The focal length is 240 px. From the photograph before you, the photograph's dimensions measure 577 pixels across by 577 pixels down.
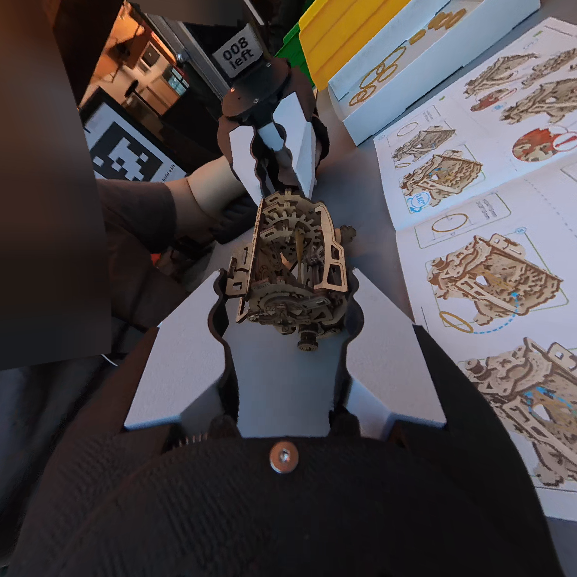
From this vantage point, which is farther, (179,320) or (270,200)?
(270,200)

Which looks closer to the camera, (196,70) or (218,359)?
(218,359)

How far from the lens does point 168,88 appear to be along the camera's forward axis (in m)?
4.833

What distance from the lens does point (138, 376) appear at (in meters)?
0.071

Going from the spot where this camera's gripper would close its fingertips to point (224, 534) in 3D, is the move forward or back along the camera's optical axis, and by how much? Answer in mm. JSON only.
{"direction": "back", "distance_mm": 113}

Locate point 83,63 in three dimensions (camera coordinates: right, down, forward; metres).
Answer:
(-3.301, -3.626, 3.907)

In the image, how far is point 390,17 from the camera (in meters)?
0.336

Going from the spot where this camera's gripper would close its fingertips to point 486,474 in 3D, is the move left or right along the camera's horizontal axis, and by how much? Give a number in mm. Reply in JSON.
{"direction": "right", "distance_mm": 43}

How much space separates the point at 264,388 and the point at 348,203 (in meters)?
0.186

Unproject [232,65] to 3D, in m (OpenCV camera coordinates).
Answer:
(-0.052, -0.207, 0.225)

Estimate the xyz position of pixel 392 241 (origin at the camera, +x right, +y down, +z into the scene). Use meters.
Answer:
(0.077, -0.034, 0.178)

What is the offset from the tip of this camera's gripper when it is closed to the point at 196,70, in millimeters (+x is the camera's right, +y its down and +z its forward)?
(-271, -631, 561)

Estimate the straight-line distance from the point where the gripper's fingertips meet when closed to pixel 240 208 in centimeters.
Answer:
27.3

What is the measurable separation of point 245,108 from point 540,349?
0.266 metres

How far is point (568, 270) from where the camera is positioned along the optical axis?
103 mm

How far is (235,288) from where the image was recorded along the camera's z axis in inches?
5.17

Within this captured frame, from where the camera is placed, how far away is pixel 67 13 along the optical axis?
346.7cm

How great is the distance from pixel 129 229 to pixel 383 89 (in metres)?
0.387

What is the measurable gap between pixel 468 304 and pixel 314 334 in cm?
8.4

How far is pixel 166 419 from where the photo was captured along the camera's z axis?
6.1 cm

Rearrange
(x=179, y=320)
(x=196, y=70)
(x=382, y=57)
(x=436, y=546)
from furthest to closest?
(x=196, y=70), (x=382, y=57), (x=179, y=320), (x=436, y=546)

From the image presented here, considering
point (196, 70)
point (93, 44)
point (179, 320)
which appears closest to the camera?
point (179, 320)

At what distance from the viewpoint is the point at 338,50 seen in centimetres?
36.0

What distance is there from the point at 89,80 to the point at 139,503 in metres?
6.383

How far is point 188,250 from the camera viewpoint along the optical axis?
0.633m

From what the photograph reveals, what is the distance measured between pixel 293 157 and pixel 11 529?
385 mm

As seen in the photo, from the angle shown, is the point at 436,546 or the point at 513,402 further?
the point at 513,402
